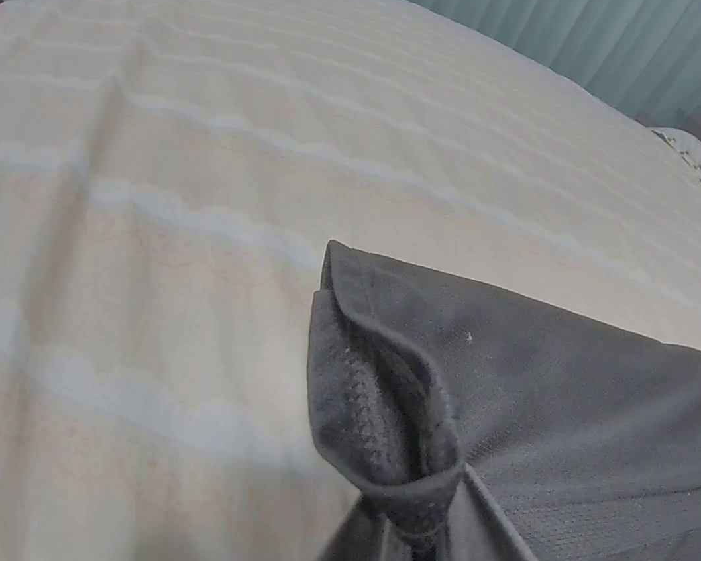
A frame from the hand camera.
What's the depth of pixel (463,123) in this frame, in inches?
About 11.1 in
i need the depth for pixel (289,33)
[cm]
About 32.8 cm
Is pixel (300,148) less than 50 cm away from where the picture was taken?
Yes
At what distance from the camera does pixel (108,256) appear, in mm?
About 118 mm
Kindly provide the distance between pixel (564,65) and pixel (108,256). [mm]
About 1754 mm
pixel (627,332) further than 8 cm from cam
Yes
